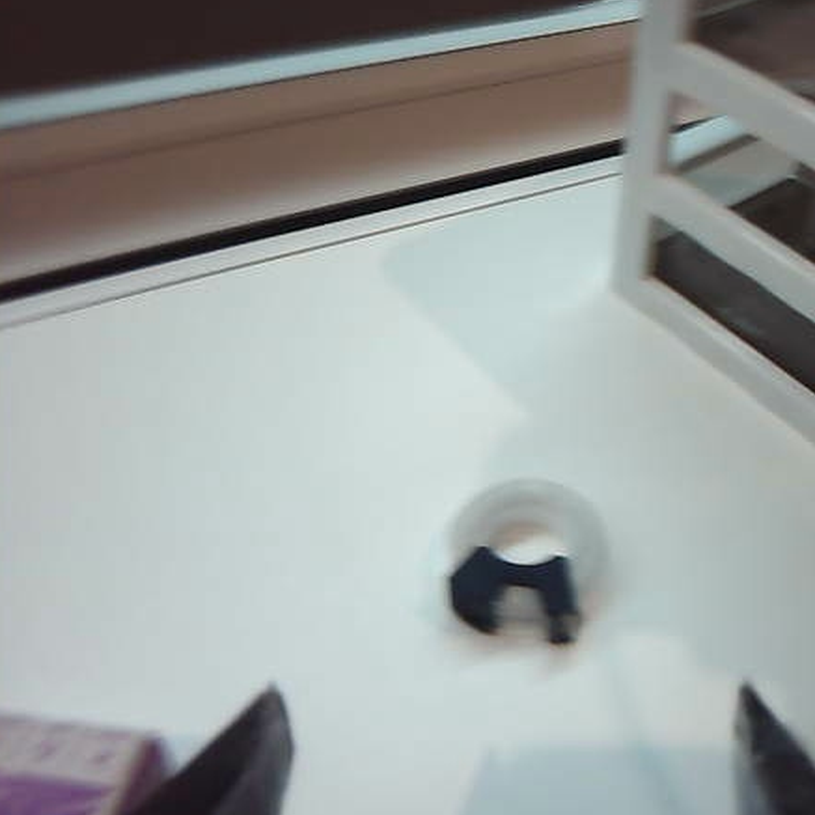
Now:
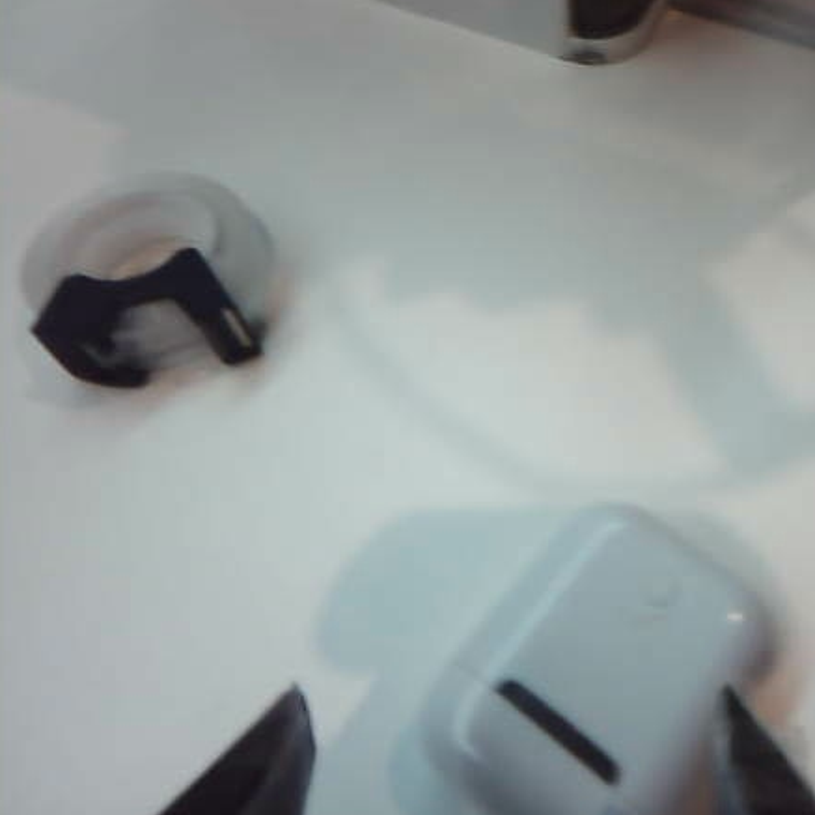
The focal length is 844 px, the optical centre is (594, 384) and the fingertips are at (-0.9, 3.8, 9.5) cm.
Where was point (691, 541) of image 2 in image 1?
out of view
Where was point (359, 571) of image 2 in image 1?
out of view
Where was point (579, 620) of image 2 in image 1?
out of view
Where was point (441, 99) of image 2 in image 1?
[762, 483]
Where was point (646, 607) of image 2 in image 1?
out of view
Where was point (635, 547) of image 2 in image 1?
out of view
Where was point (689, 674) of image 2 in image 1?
out of view
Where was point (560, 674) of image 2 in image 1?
out of view
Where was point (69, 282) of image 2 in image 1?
[478, 552]
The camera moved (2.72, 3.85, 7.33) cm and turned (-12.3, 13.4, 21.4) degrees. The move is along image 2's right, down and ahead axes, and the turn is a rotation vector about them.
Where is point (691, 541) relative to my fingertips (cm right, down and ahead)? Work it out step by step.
Match in image 1: out of view, so can't triangulate
Depth by eye ≈ 16.7 cm
Right of the camera = (x − centre x) × depth ÷ focal length = (691 − 594) × 16.7 ÷ 844 = 1.9 cm
Down from the camera = (y − centre y) × depth ÷ focal length = (541 − 384) × 16.7 ÷ 844 = 3.1 cm
From the fingertips = (right, down, depth) − fingertips = (1.9, 3.1, 16.7) − (-0.9, 3.8, 9.5) = (2.8, -0.7, 7.2) cm
Between the fingers? no
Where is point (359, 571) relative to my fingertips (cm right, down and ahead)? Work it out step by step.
Match in image 1: out of view, so can't triangulate
Depth by eye ≈ 16.4 cm
Right of the camera = (x − centre x) × depth ÷ focal length = (359 − 594) × 16.4 ÷ 844 = -4.6 cm
Down from the camera = (y − centre y) × depth ÷ focal length = (571 − 384) × 16.4 ÷ 844 = 3.6 cm
From the fingertips = (right, down, depth) − fingertips = (-4.6, 3.6, 16.4) − (-0.9, 3.8, 9.5) = (-3.7, -0.2, 6.9) cm
Between the fingers? no
